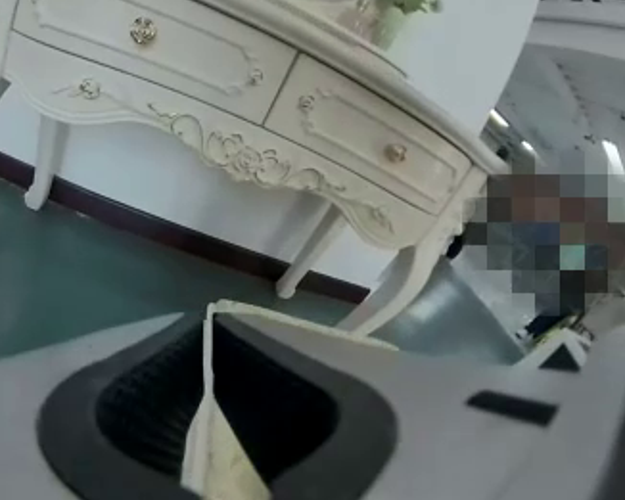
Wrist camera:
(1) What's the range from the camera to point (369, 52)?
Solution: 61.7 cm
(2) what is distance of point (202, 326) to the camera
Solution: 10.3 cm
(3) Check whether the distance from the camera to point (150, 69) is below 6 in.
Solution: no
